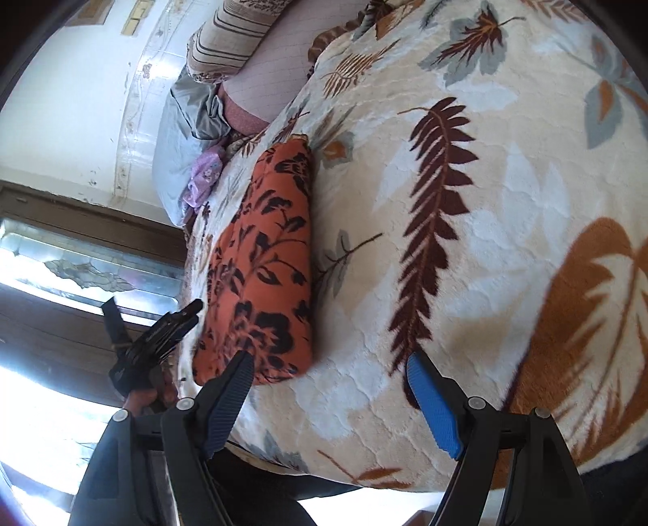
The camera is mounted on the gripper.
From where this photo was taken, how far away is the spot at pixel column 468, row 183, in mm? 129 millimetres
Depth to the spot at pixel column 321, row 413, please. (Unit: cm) 18.3 centimetres
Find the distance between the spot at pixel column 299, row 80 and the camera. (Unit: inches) 17.6 inches
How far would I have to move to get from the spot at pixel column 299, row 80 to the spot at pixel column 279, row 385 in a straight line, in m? 0.624 metres
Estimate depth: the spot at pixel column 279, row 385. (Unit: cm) 23.4 centimetres
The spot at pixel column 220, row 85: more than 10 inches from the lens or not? yep
